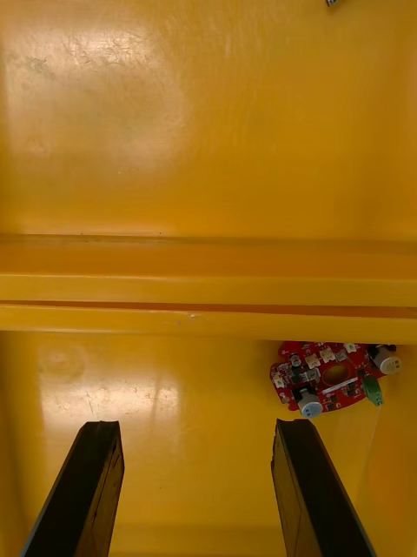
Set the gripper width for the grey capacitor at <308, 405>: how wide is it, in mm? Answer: 15
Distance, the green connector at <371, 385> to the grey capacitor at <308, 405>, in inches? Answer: 2.1
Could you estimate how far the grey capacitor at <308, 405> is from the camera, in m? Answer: 0.242
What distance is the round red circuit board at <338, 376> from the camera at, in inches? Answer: 10.1
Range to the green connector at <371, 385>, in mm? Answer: 252
